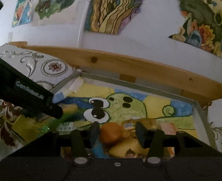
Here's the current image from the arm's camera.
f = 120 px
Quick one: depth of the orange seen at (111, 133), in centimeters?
13.3 cm
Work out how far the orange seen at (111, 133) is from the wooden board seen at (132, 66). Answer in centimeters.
24.3 cm
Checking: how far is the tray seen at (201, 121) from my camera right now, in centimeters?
23.2 cm
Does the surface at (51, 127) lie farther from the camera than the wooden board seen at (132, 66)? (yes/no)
no
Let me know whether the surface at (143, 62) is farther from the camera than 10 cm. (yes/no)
yes
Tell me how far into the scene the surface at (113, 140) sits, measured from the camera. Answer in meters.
0.131 m
